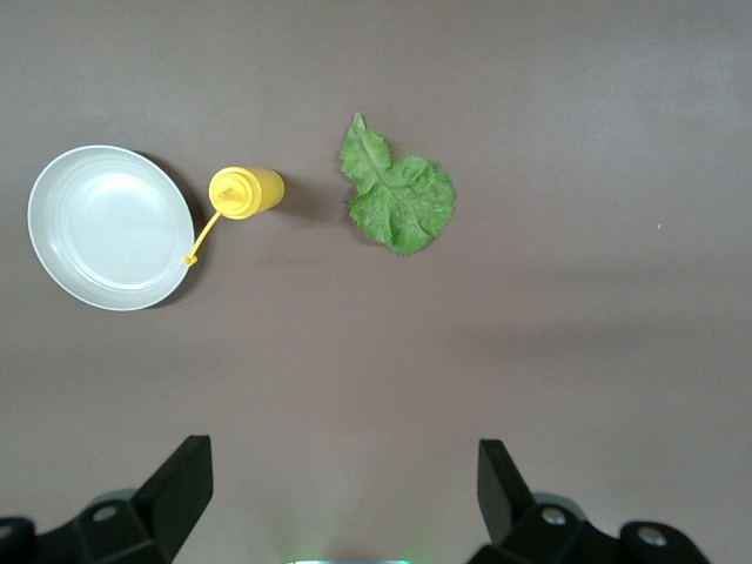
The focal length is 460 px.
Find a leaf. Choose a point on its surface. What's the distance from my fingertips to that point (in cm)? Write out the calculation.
Where the fingertips would meet: pixel (349, 449), depth ≈ 16.4 cm
Leaf: pixel (403, 205), depth ≈ 54.2 cm
Forward = object depth - fingertip depth = 54.2 - 16.4 = 37.8 cm
Right of the fingertips ≈ 4.0 cm
Down from the fingertips ≈ -15.4 cm
Distance = √(forward² + right² + down²) = √(37.8² + 4.0² + (-15.4)²) = 41.0 cm
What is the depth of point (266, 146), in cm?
53.9
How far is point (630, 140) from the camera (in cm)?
53.1
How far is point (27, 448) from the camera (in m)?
0.64
